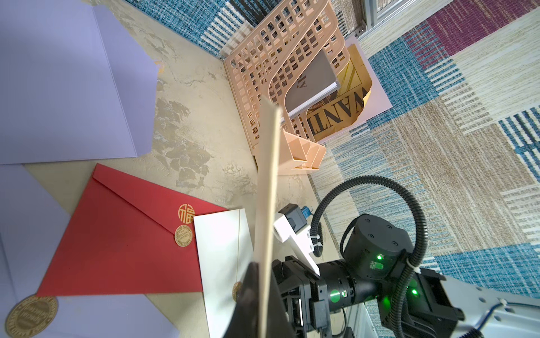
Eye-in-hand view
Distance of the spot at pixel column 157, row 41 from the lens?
34.1 cm
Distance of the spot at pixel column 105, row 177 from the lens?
19.9 cm
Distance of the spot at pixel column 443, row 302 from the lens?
23.6 cm
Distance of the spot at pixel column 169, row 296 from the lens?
20.3 cm
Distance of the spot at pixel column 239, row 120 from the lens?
46.0 cm
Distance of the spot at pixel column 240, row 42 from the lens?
47.7 cm
